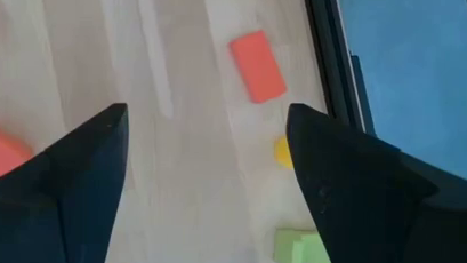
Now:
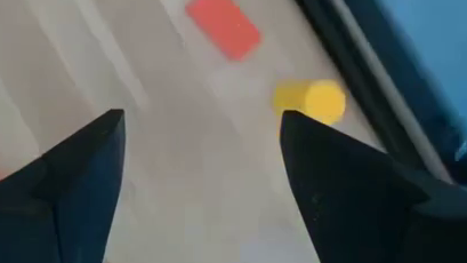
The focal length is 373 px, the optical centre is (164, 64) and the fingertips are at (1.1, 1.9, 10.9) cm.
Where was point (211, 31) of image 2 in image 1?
[246, 71]
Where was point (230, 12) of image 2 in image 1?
[267, 60]
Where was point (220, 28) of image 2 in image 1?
[255, 71]
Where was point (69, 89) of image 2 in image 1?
[107, 76]
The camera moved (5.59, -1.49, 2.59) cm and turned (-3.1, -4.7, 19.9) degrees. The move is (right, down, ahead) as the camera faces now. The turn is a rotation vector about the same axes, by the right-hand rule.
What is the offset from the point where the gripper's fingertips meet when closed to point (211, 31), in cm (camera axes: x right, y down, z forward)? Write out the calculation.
In image 1: (246, 71)
Lens distortion: small
Corrected for the turn = (246, 71) rotated by (3.1, 4.7, -19.9) degrees = (272, 17)
Disparity in x = 272 - 211 = 61 px
Pixels from centre = 272 - 164 = 108 px
Depth = (focal length · move right - pixels from centre · move ahead) / disparity = (373 · 5.59 - 108 · 2.59) / 61 = (2085.07 - 279.72) / 61 = 1805.35 / 61 = 29.6 cm
Right of the camera = (x - centre x) · depth / focal length = (211 - 164) · 29.6 / 373 = 3.7 cm
Down from the camera = (y - centre y) · depth / focal length = (31 - 64) · 29.6 / 373 = -2.6 cm
From the fingertips = (right, down, depth) - fingertips = (3.7, -2.6, 29.6) - (1.1, 1.9, 10.9) = (2.6, -4.5, 18.7) cm
Between the fingers? no
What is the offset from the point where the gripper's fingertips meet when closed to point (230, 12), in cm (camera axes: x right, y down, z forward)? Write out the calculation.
In image 1: (267, 60)
Lens distortion: small
Corrected for the turn = (267, 60) rotated by (3.1, 4.7, -19.9) degrees = (289, -1)
Disparity in x = 289 - 230 = 59 px
Pixels from centre = 289 - 164 = 125 px
Depth = (focal length · move right - pixels from centre · move ahead) / disparity = (373 · 5.59 - 125 · 2.59) / 59 = (2085.07 - 323.75) / 59 = 1761.32 / 59 = 29.9 cm
Right of the camera = (x - centre x) · depth / focal length = (230 - 164) · 29.9 / 373 = 5.3 cm
Down from the camera = (y - centre y) · depth / focal length = (12 - 64) · 29.9 / 373 = -4.2 cm
From the fingertips = (right, down, depth) - fingertips = (5.3, -4.2, 29.9) - (1.1, 1.9, 10.9) = (4.2, -6.1, 19.0) cm
Between the fingers? no
